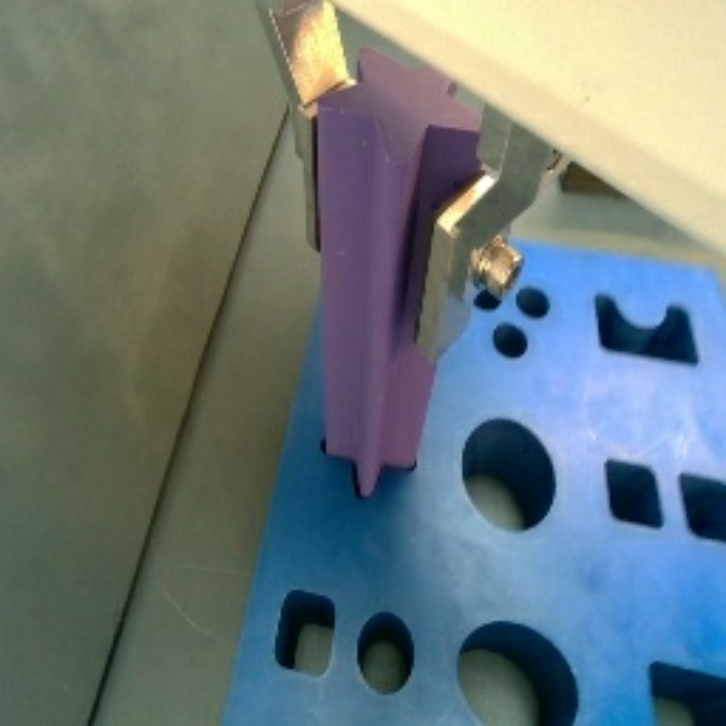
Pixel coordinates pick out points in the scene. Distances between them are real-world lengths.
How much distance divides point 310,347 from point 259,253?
5.04 inches

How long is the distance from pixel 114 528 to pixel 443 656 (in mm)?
174

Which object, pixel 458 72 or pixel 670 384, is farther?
pixel 670 384

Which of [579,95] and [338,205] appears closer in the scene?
[579,95]

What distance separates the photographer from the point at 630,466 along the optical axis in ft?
0.676

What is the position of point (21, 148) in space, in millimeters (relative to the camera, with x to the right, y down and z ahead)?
(-181, -89, 239)

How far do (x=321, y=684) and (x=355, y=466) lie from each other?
0.228 feet

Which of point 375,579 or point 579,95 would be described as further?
point 375,579

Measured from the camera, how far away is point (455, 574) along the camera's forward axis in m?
0.186

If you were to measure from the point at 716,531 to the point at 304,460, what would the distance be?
0.195 meters

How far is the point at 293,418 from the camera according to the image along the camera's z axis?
0.221 meters

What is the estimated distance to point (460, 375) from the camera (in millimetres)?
229

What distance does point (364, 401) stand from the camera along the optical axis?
0.567 ft

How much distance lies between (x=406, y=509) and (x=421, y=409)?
0.039 metres

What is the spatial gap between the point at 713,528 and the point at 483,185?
19.3cm

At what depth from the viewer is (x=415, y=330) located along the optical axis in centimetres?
15.4

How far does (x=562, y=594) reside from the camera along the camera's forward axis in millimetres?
181

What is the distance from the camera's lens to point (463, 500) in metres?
0.201

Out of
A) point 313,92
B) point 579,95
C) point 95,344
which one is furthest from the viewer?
point 95,344

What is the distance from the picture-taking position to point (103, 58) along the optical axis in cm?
28.7

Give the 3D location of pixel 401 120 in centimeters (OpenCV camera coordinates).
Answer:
(1.2, -4.9, 11.8)

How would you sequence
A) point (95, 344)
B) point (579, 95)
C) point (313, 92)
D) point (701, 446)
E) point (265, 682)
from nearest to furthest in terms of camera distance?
point (579, 95), point (313, 92), point (265, 682), point (701, 446), point (95, 344)

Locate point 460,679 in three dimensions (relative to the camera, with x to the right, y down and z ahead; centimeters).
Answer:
(4.6, 10.2, 19.1)
